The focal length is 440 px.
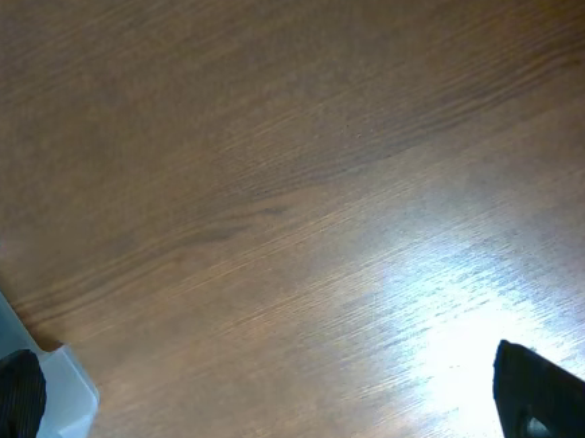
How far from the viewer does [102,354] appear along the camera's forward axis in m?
0.372

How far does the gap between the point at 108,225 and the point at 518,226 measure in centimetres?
35.2

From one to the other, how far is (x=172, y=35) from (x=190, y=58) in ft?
0.073

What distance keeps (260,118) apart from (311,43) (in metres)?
0.072

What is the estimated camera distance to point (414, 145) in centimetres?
37.4

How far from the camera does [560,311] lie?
413 mm

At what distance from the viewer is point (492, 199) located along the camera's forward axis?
1.277 feet

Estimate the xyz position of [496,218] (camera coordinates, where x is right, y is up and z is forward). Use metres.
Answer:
(0.174, 0.001, 0.392)

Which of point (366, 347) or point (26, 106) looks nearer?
point (26, 106)

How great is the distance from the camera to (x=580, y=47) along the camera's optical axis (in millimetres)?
377

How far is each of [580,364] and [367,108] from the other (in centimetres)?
30.7

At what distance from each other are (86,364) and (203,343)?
10.6 cm

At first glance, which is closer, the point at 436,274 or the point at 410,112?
the point at 410,112

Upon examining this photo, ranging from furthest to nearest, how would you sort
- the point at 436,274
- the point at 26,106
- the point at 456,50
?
the point at 436,274, the point at 456,50, the point at 26,106

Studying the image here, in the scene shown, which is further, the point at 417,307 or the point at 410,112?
the point at 417,307

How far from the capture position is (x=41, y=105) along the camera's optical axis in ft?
1.092

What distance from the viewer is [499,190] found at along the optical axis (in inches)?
15.29

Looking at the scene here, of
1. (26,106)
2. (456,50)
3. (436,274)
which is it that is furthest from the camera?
(436,274)

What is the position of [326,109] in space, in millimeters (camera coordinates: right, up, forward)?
(27, 90, 361)

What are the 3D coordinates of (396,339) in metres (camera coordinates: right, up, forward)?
(0.091, -0.107, 0.400)

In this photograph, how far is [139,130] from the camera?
13.60 inches

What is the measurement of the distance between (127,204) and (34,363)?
0.283 metres

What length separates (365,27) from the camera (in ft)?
1.161
